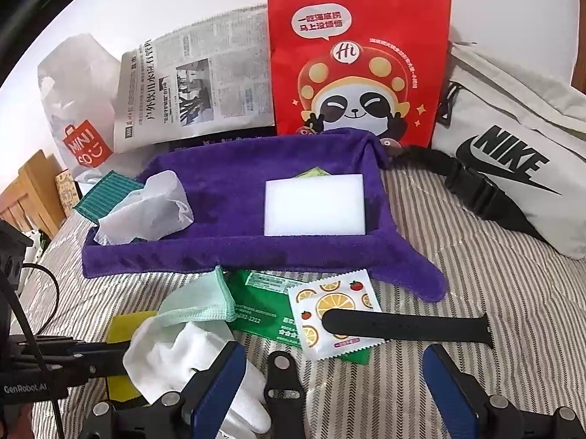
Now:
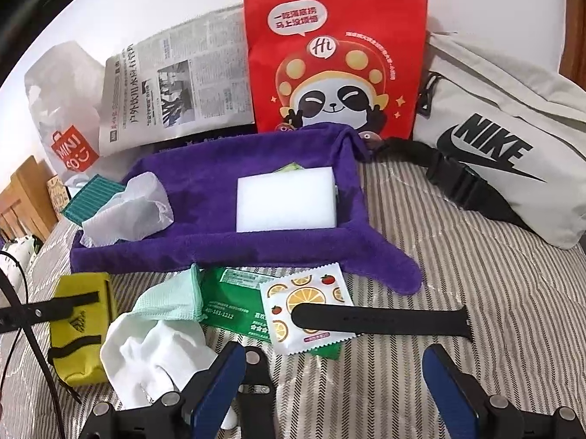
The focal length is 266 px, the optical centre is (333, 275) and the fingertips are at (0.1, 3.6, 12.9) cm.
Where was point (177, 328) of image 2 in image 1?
[209, 329]
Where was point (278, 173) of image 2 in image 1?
[308, 178]
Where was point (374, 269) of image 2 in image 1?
[400, 276]
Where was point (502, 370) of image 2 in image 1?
[520, 376]
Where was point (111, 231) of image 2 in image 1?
[128, 229]
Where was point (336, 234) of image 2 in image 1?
[364, 241]
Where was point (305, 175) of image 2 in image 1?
[336, 182]
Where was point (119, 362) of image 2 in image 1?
[145, 366]
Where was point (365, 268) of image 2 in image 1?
[391, 275]
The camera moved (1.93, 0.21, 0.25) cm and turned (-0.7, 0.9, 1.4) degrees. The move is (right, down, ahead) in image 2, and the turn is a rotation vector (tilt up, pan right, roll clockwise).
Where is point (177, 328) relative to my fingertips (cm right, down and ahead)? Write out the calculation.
Match in image 1: (209, 329)
Lens distortion: too large to triangulate
Depth by eye ≈ 16.1 cm
Right of the camera ≈ -11.0 cm
Down from the camera ≈ 3.7 cm
Offset = (right, down, depth) − fingertips = (-11.0, 3.7, 16.1) − (0.1, 3.6, 12.9) = (-11.1, 0.1, 3.2) cm
Between the fingers? no
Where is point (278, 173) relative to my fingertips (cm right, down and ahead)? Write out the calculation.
Match in image 1: (308, 178)
Lens distortion: too large to triangulate
Depth by eye ≈ 20.0 cm
Right of the camera ≈ -4.5 cm
Down from the camera ≈ -8.2 cm
Offset = (right, down, depth) − fingertips = (-4.5, -8.2, 20.0) − (0.1, 3.6, 12.9) = (-4.6, -11.8, 7.1) cm
Between the fingers? no
